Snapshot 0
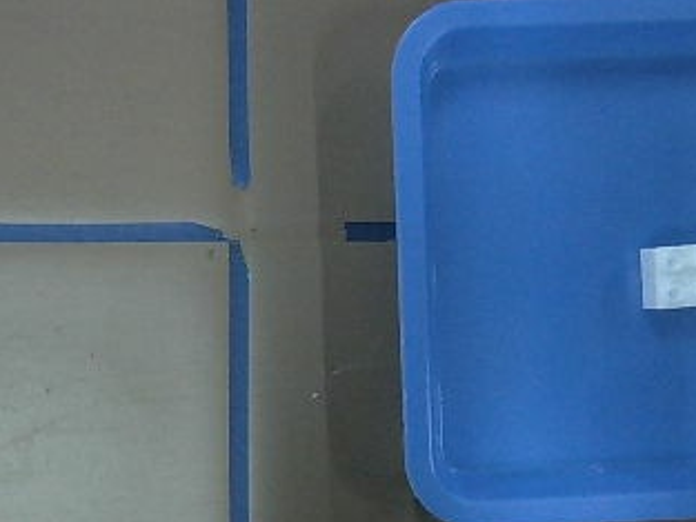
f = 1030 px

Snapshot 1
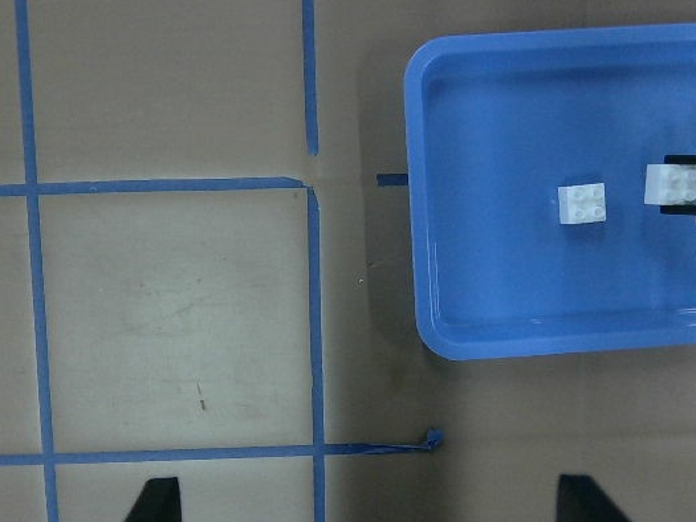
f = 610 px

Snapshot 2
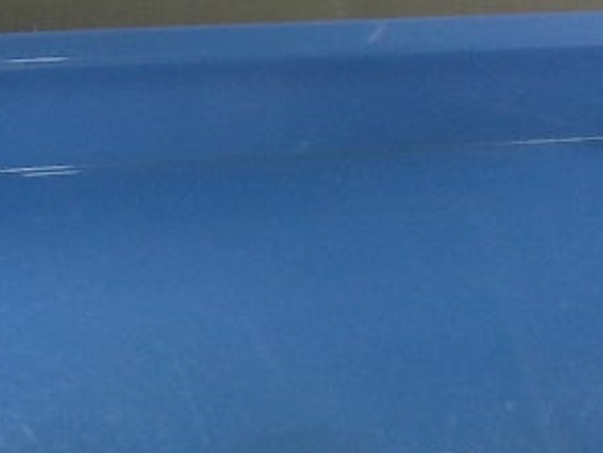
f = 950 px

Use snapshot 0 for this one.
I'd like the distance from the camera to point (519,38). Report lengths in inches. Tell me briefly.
About 21 in from the camera.
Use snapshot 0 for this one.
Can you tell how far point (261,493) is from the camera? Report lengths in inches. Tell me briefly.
About 21 in.
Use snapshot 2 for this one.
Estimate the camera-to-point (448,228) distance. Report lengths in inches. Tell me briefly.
That's 10 in.
